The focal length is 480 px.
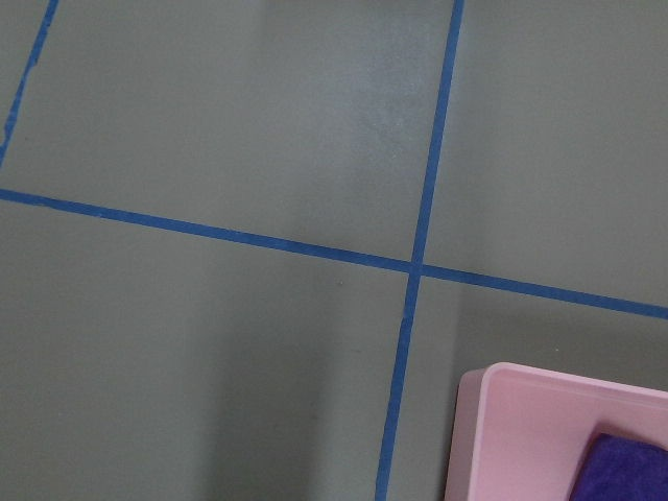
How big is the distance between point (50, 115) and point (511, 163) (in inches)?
17.23

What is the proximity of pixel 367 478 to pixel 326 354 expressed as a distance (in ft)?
0.341

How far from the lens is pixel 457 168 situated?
0.439 m

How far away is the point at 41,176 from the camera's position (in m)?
0.450

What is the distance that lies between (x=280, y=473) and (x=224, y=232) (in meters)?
0.209

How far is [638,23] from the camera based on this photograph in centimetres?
46.2

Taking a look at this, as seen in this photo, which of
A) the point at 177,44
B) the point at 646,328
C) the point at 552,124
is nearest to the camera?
the point at 646,328

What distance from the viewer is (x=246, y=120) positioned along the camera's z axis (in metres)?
0.455

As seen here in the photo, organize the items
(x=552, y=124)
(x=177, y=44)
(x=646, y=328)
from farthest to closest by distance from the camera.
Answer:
(x=177, y=44)
(x=552, y=124)
(x=646, y=328)

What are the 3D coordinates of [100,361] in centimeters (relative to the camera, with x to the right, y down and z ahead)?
(-20.1, 9.7, 41.4)

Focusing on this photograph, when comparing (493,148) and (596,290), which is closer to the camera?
(596,290)

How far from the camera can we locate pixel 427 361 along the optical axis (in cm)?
40.6

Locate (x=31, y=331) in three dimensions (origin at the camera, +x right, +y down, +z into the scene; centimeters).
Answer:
(-26.6, 7.2, 42.1)

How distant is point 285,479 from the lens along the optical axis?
1.285 ft

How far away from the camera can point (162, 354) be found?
1.359 feet

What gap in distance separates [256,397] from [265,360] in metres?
0.031

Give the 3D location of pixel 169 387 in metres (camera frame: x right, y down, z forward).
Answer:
(-0.140, 0.118, 0.408)

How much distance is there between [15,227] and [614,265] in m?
0.537

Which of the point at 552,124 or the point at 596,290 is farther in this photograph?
the point at 552,124

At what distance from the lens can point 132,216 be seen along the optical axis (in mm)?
439

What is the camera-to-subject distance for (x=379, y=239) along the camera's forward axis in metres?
0.428

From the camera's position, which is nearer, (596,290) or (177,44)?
(596,290)
